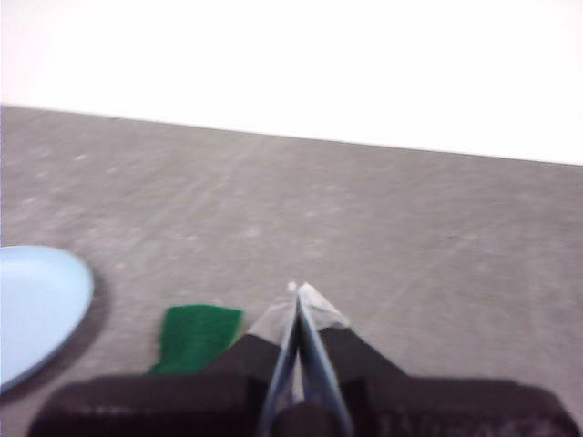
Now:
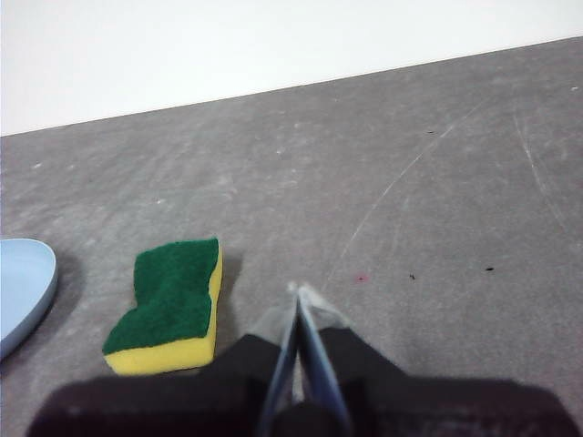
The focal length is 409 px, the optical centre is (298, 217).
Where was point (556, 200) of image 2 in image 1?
[548, 352]
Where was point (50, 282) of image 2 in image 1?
[84, 310]
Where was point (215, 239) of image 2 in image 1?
[238, 310]
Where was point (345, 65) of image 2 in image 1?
[387, 134]
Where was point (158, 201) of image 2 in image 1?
[190, 238]
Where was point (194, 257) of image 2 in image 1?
[219, 326]
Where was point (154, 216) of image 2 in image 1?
[183, 253]
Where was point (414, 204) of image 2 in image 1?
[422, 316]
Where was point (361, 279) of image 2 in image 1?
hidden
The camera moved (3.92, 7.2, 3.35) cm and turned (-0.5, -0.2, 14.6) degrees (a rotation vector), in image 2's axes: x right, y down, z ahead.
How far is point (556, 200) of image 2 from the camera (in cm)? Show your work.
Match in image 1: (548, 352)
Lens distortion: small
Corrected for the turn = (548, 352) rotated by (0.5, 0.2, -14.6) degrees = (575, 281)
Parallax in y = 281 - 200 = 81 px
Pixels from centre = 281 - 217 = 64 px
Depth = (focal length · move down - pixels from centre · move ahead) / parallax = (409 · 7.2 - 64 · 3.35) / 81 = (2944.8 - 214.4) / 81 = 2730.4 / 81 = 33.7 cm
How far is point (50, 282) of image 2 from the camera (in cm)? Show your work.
Match in image 1: (84, 310)
Lens distortion: small
Corrected for the turn = (84, 310) rotated by (0.5, 0.2, -14.6) degrees = (116, 357)
Parallax in y = 357 - 282 = 75 px
Pixels from centre = 357 - 217 = 140 px
Depth = (focal length · move down - pixels from centre · move ahead) / parallax = (409 · 7.2 - 140 · 3.35) / 75 = (2944.8 - 469) / 75 = 2475.8 / 75 = 33.0 cm
